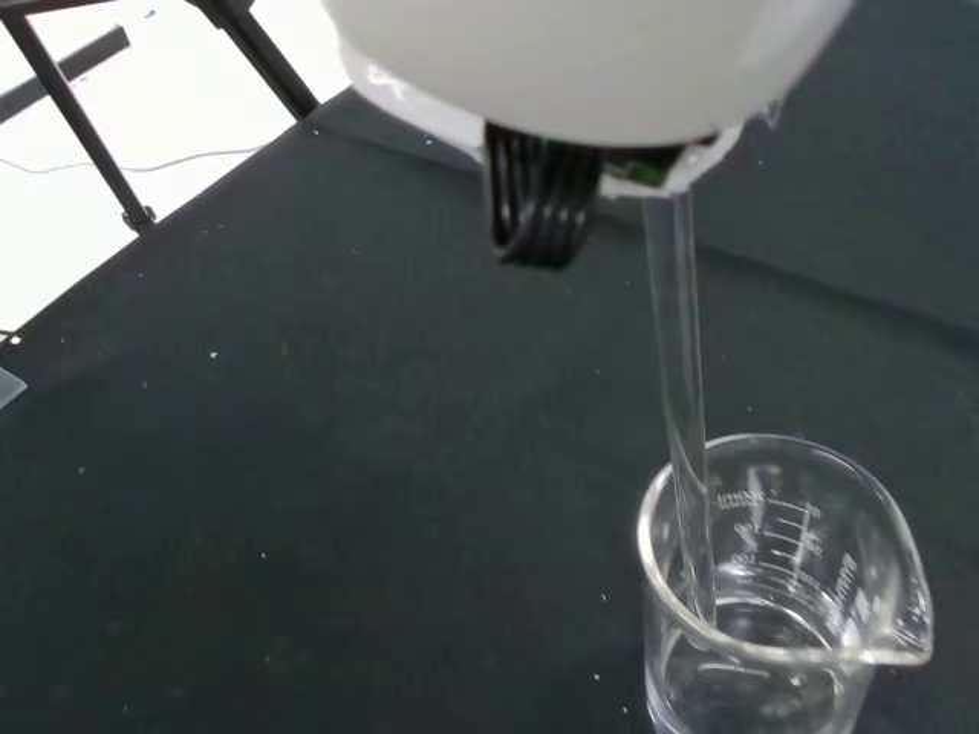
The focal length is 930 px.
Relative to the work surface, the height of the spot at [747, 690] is 3 in.
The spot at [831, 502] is 3 in above the work surface.
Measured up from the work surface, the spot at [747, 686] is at 3 in.
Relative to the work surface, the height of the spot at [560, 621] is 0 in.
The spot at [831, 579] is 2 in above the work surface.
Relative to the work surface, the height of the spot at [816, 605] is 1 in.
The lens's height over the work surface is 12 in.
